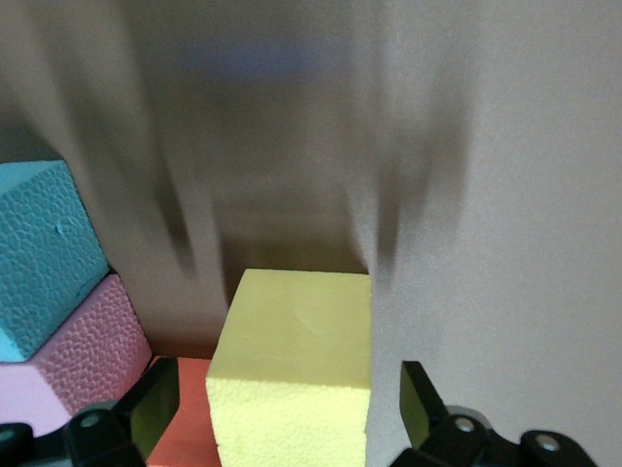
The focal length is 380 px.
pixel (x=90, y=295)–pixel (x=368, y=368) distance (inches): 5.3
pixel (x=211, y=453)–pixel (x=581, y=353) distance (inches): 7.6
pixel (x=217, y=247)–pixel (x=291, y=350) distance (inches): 2.6
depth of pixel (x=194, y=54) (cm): 13.4
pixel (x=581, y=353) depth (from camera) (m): 0.190
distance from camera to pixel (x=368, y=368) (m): 0.129
